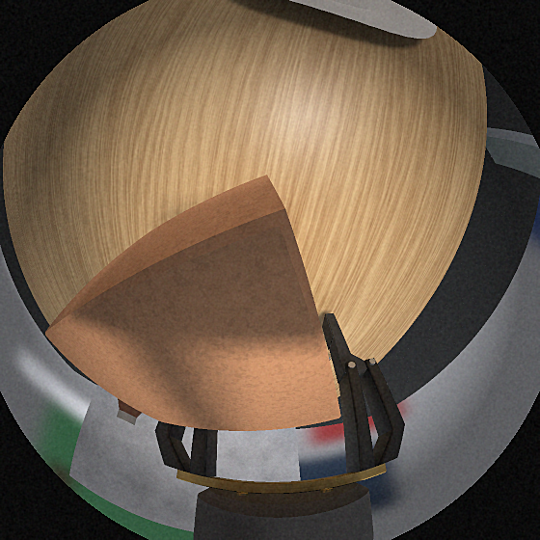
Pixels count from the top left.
The lateral and vertical move bringing the gripper in line with point (359, 308) is 2.8 inches to the right and 0.2 inches up.
Moving straight along its axis, the tool tip reaches the level of point (359, 308) after 0.3 inches.
Along the tool axis, point (369, 306) sits beyond the tool tip by 0.3 inches.
In this image, point (369, 306) sits on the gripper's right.
The TCP reaches point (371, 292) after a tool-frame translation of 3.1 inches to the right, 0.9 inches up and 0.3 inches forward.
Seen from the wrist camera, the box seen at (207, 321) is offset from the fingertips by 0.5 inches to the left.
The estimated depth of the box from the camera is 0.7 inches.
